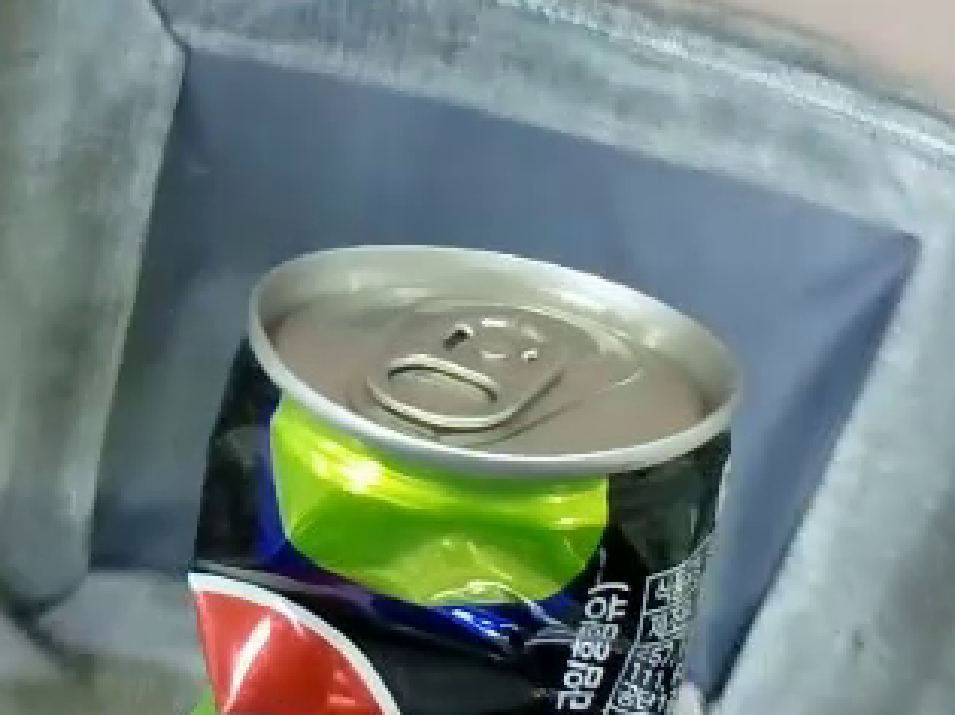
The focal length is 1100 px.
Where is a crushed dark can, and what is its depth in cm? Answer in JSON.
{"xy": [471, 446], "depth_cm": 9.6}
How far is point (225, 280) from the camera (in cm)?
28.7
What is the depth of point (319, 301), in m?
0.12
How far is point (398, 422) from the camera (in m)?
0.10
